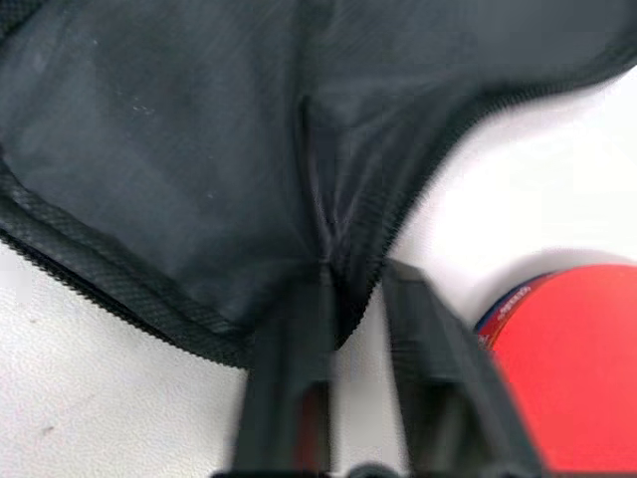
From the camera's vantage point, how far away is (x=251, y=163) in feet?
0.31

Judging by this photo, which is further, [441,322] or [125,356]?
[125,356]

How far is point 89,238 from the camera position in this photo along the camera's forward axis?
85 millimetres

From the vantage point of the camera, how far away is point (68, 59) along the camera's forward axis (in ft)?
0.28

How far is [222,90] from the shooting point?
94mm

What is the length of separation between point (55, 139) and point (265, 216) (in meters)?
0.05

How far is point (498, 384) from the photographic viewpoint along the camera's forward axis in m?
0.06

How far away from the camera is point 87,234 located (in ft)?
0.28

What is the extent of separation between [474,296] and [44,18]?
0.13 metres

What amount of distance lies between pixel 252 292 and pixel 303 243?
0.054 feet

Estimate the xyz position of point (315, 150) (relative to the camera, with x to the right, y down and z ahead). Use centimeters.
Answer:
(0.1, -2.2, 9.8)

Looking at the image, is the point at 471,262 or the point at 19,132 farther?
the point at 471,262

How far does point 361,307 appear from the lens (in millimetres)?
90

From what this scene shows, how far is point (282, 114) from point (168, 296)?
0.167ft

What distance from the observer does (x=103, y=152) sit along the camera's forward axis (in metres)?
0.09

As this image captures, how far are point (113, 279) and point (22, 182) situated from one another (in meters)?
0.03

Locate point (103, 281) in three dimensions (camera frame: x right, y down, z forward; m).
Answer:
(-0.045, 0.009, 0.084)

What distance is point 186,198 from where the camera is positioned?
8.9cm

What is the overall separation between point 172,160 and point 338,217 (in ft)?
0.13

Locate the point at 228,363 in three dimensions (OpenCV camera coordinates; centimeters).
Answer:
(-2.0, 3.0, 9.4)
